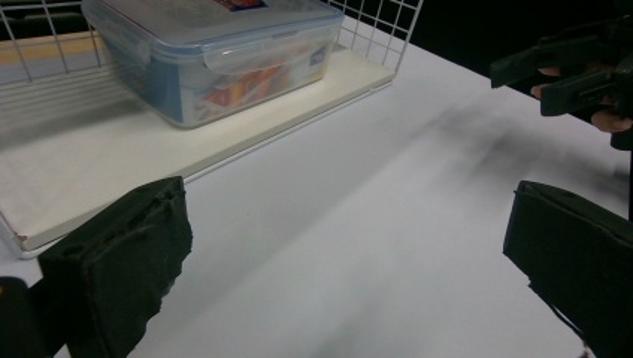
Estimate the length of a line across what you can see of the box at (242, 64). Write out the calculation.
Real size ≈ 19.3 cm
Opposite edges: (112, 64), (326, 64)
Size in the image = 326 - 112 = 214 px
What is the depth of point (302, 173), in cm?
26.0
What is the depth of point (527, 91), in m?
0.51
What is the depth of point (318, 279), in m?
0.19
